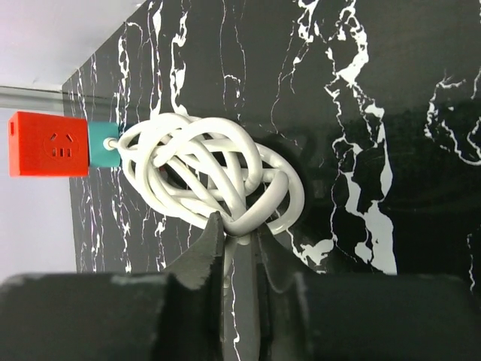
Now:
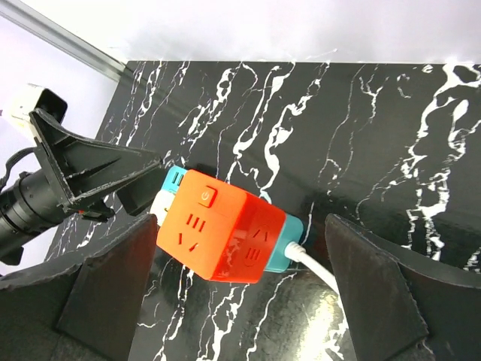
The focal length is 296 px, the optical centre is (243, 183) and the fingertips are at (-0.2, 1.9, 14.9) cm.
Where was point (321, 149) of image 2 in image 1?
[215, 69]
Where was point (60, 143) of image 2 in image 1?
out of view
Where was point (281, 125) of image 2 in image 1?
[175, 67]
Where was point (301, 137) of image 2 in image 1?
[195, 67]
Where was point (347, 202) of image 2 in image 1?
[260, 118]
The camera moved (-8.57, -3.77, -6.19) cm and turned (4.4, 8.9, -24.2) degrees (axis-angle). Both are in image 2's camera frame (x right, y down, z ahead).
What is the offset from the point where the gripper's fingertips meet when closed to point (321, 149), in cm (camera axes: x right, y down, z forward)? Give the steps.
In image 1: (215, 69)
Lens distortion: small
With the camera's turn undone = (215, 69) rotated by (-4.4, -8.9, 24.2) degrees = (215, 82)
Shift in x = 215 − 321 = -106 px
Pixels from centre = 215 − 243 = -28 px
Depth = (focal length × move right − pixels from centre × move ahead) ÷ shift = (296 × (-8.57) − (-28) × (-6.19)) ÷ (-106) = (-2536.72 − 173.32) ÷ (-106) = -2710.04 ÷ (-106) = 25.6 cm
Right of the camera = (x − centre x) × depth ÷ focal length = (321 − 243) × 25.6 ÷ 296 = 6.7 cm
Down from the camera = (y − centre y) × depth ÷ focal length = (149 − 183) × 25.6 ÷ 296 = -2.9 cm
From the fingertips = (right, down, depth) − fingertips = (6.7, -2.9, 25.6) − (-0.2, 1.9, 14.9) = (6.9, -4.8, 10.7) cm
Between the fingers? no
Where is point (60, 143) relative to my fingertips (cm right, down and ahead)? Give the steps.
In image 1: out of view, so can't triangulate
Estimated depth ≈ 26.0 cm
Right of the camera ≈ -16.3 cm
Down from the camera ≈ -3.6 cm
From the fingertips = (right, down, depth) − fingertips = (-16.3, -3.6, 26.0) − (-0.2, 1.9, 14.9) = (-16.1, -5.5, 11.1) cm
Between the fingers? no
